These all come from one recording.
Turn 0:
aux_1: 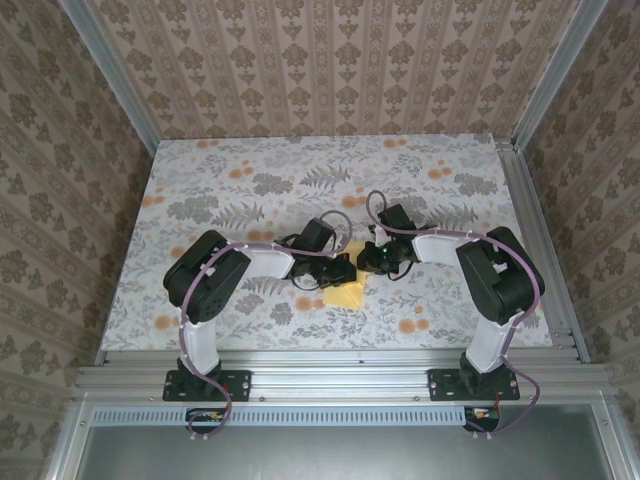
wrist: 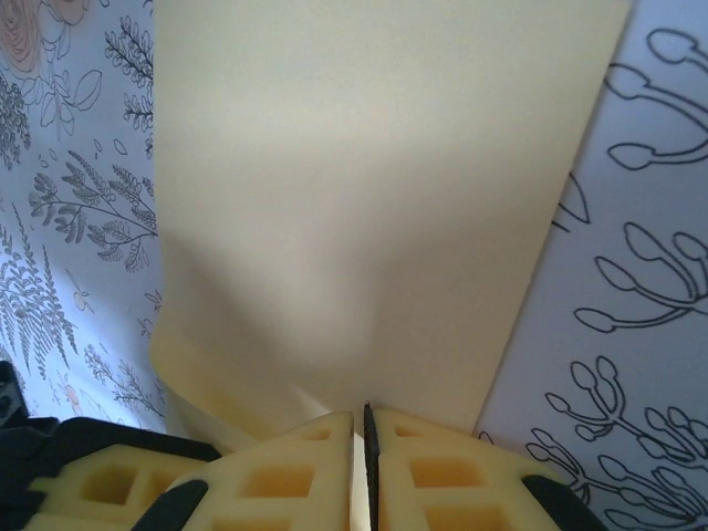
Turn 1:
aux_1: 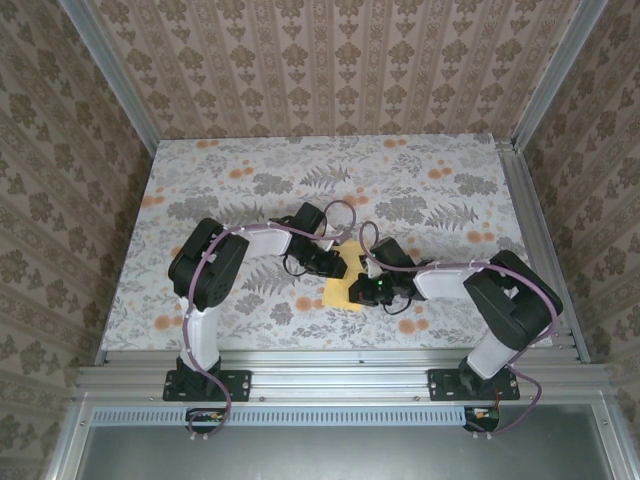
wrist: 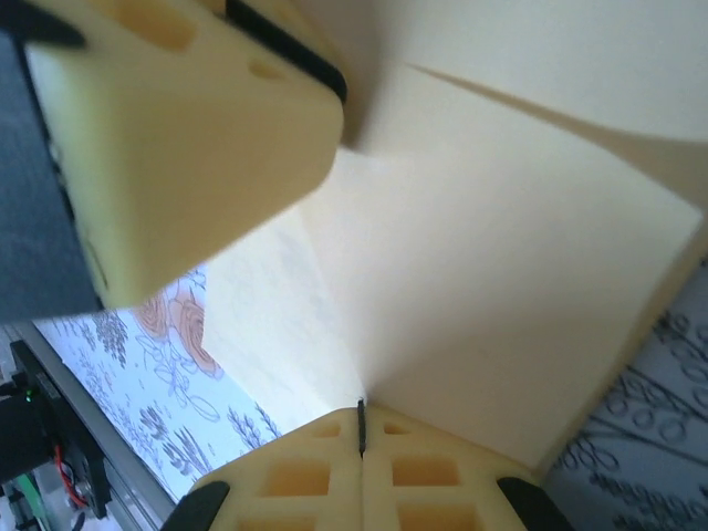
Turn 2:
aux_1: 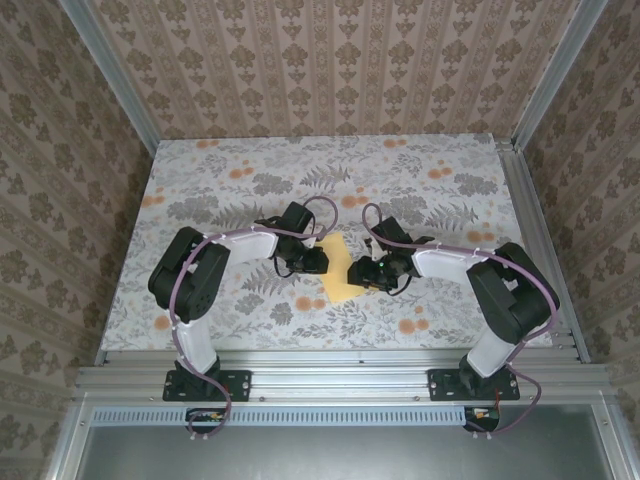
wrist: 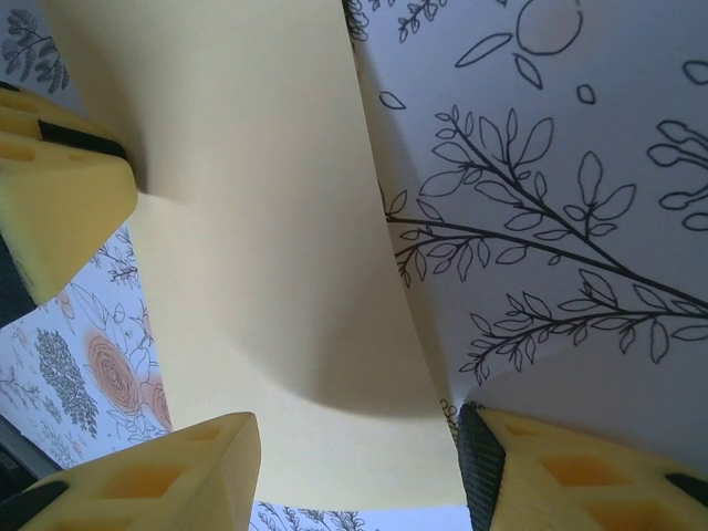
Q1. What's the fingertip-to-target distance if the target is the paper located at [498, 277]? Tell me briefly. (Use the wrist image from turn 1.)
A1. Distance from the claw tips to the paper located at [498, 277] is estimated at 48 mm.

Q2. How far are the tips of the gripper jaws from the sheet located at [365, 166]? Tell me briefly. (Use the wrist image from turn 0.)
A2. The separation between the fingertips and the sheet located at [365, 166] measures 56 mm.

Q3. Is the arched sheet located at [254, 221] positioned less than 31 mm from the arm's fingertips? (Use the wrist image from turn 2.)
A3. no

